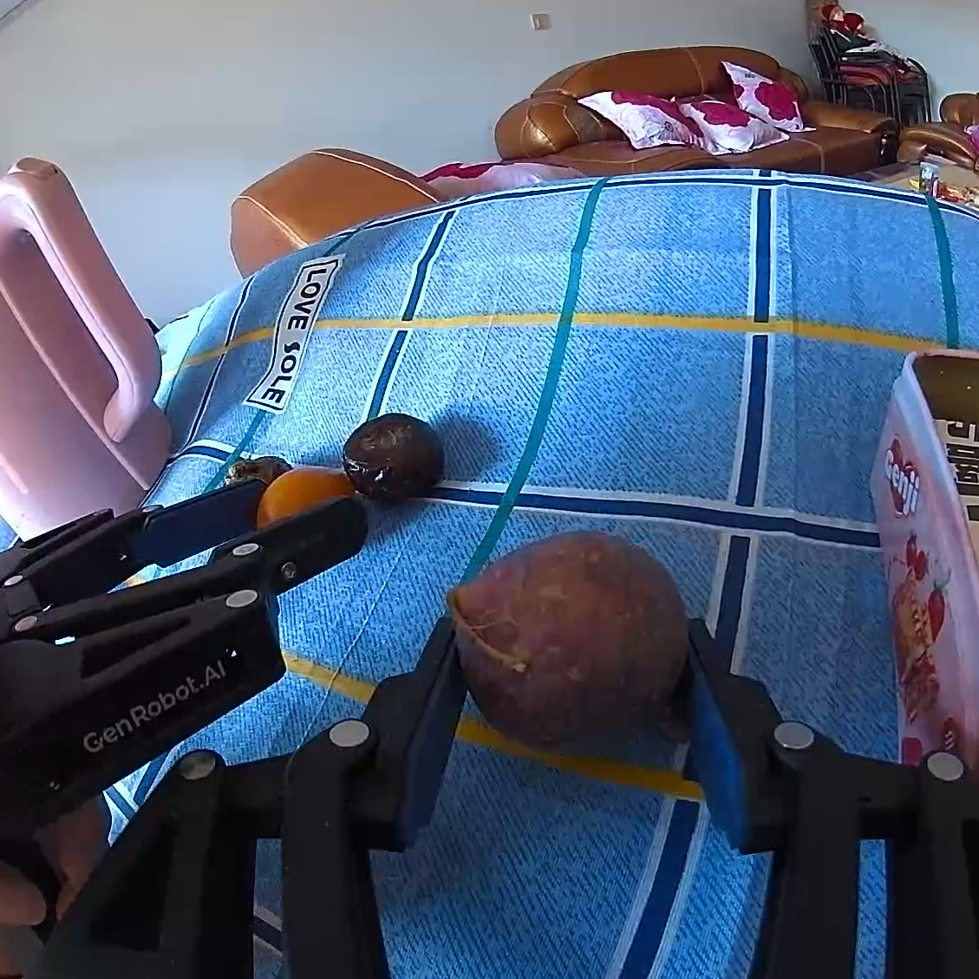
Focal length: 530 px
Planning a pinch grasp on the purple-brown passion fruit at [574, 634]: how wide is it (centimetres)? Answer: 4.4 cm
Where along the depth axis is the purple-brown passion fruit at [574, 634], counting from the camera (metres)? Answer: 0.091 m
